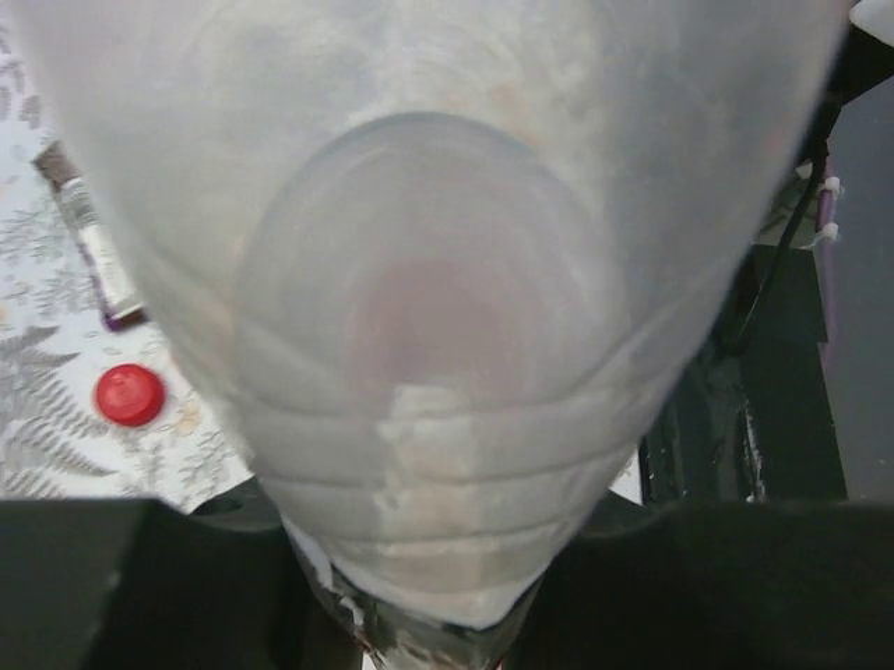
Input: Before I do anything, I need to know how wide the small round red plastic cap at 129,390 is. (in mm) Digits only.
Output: 33
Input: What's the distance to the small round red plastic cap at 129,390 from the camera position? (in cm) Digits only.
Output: 27.6
